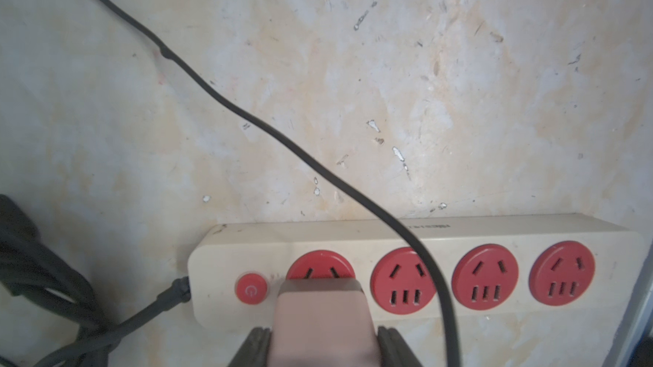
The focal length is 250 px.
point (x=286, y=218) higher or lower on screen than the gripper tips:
higher
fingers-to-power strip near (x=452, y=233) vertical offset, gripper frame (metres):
0.012 up
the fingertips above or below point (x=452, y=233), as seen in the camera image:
below
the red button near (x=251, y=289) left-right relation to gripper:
left
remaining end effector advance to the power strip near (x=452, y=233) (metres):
0.044
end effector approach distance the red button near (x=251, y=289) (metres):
0.023
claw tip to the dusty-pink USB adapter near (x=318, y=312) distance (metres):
0.012
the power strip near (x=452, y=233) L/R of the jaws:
right
